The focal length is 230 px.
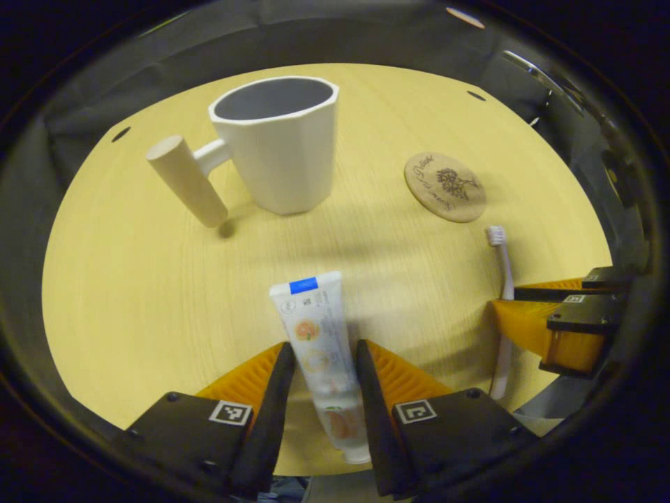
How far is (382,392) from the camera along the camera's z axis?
0.262ft

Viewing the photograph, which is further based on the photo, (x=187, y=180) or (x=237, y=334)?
(x=237, y=334)

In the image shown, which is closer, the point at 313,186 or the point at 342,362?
the point at 342,362

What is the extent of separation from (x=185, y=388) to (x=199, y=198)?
6.56 inches

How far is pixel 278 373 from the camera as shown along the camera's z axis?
0.098m

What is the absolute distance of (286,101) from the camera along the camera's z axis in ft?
0.422

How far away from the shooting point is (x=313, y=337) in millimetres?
118

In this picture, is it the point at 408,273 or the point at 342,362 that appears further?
the point at 408,273

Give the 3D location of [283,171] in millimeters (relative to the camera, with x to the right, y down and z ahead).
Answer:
(-29, -52, 119)

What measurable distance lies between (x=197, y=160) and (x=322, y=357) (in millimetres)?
143

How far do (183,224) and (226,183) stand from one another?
0.196ft

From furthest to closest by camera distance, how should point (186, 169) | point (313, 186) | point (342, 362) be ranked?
point (313, 186)
point (342, 362)
point (186, 169)

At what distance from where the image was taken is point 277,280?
152 millimetres

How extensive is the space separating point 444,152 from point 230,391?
0.292 metres

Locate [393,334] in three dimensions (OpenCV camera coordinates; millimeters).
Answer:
(40, 64, 138)

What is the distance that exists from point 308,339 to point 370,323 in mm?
46

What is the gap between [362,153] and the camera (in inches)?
7.76

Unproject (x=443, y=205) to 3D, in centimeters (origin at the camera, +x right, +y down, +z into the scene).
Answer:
(9.3, -4.5, 17.1)

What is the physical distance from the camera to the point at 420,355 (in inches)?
5.23

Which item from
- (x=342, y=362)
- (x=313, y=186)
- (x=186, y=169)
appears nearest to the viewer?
(x=186, y=169)

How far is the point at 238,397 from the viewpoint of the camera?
0.072m

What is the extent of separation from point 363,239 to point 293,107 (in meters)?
0.128

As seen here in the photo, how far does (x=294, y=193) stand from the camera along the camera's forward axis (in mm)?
143
